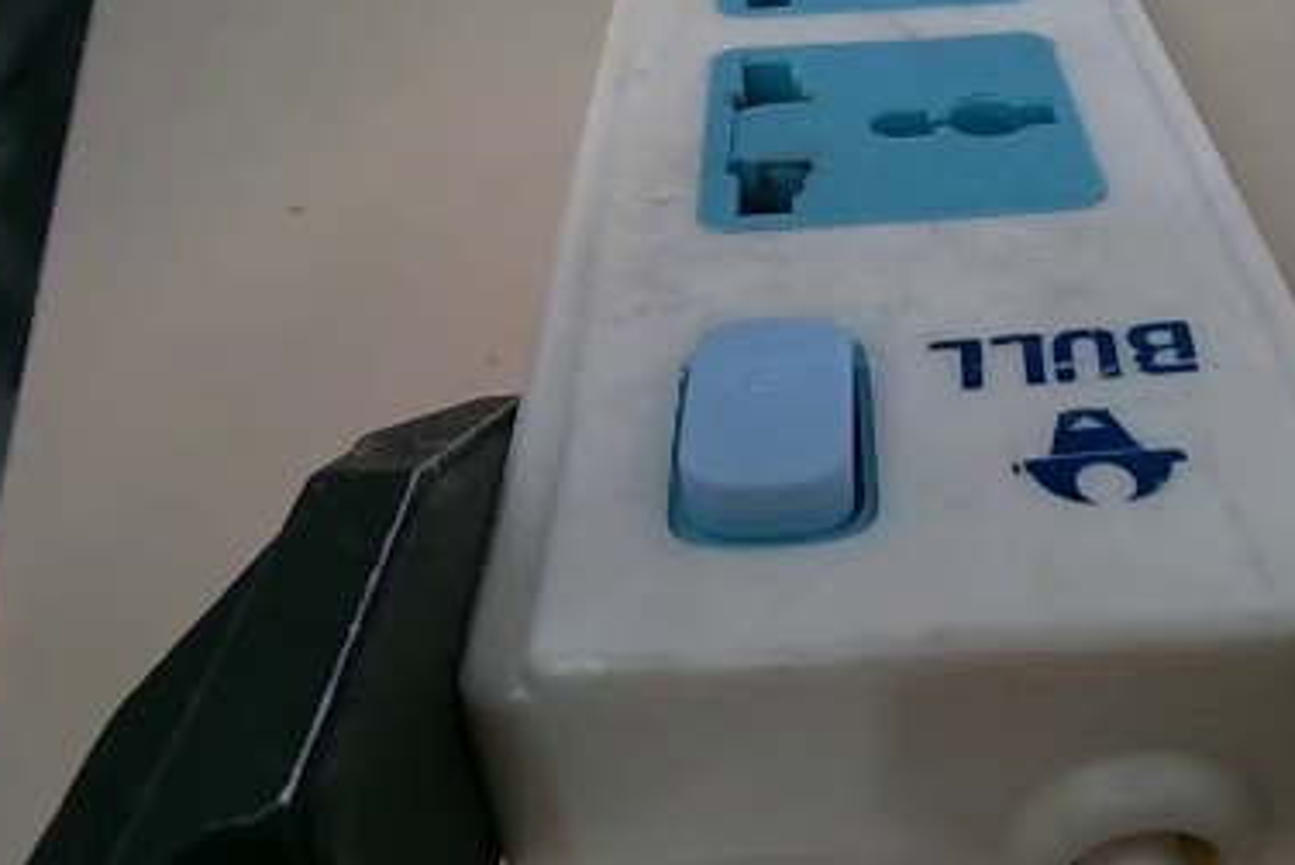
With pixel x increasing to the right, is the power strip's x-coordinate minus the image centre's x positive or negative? positive
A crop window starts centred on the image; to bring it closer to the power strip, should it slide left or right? right
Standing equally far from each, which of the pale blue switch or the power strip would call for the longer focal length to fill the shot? the pale blue switch
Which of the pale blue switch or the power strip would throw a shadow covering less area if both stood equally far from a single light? the pale blue switch
